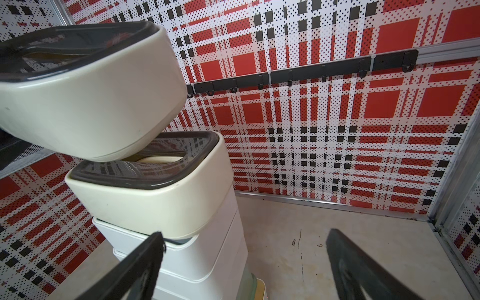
[request] Is the glossy grey lid seen at (192, 145) positioned less than 0.09 meters from the arm's fingertips?
Options: No | Yes
[reply] No
